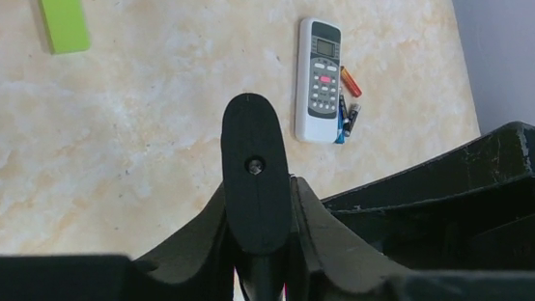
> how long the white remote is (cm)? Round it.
13
